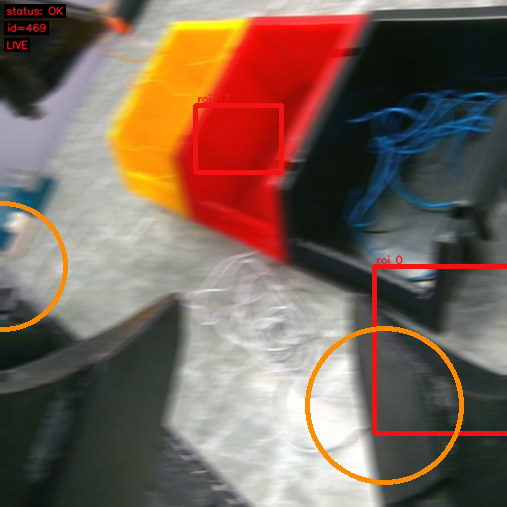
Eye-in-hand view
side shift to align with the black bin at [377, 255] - Right by 7 cm
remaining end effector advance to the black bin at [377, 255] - 11 cm
